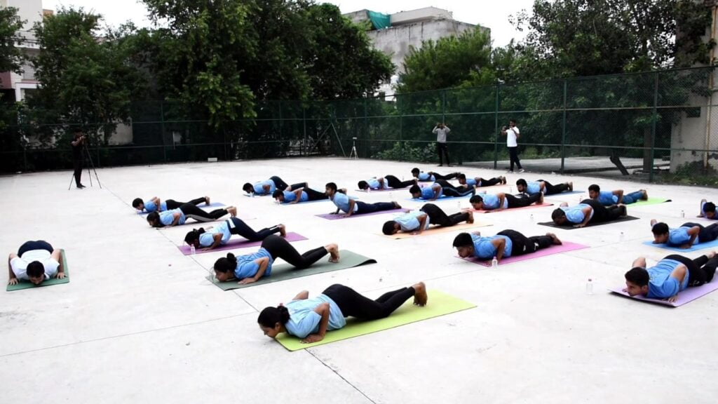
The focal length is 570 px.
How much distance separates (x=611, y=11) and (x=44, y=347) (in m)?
18.7

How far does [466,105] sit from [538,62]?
2938 mm

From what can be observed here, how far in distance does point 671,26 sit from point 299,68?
1807 cm

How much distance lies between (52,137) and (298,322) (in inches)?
920

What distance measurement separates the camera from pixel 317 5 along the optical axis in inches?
1233

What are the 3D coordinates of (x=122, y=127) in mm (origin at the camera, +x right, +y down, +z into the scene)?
(-10977, -3464, 26328)

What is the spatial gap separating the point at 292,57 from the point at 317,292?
25126mm

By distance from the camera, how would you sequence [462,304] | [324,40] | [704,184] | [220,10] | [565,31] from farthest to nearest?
[324,40] > [220,10] > [565,31] > [704,184] > [462,304]

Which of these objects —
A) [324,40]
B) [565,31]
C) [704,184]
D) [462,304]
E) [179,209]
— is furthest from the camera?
[324,40]

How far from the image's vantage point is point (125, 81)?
26.8 meters

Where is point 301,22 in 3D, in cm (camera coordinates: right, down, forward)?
(-293, -921, 2908)

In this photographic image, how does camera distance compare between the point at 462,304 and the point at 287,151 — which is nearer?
the point at 462,304

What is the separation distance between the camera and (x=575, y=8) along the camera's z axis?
1877cm

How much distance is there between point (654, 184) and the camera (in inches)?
601

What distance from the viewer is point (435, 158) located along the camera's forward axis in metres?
23.3

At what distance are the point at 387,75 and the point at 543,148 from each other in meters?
17.8

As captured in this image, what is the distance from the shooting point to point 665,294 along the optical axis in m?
5.51

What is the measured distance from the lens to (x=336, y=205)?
11117mm

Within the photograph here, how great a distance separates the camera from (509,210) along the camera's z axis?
11.3 metres

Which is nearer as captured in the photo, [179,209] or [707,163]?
[179,209]

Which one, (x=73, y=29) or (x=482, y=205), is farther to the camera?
(x=73, y=29)

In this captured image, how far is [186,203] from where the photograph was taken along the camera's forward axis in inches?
426

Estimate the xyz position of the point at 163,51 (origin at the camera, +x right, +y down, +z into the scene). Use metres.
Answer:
(-9.10, -7.01, 26.45)
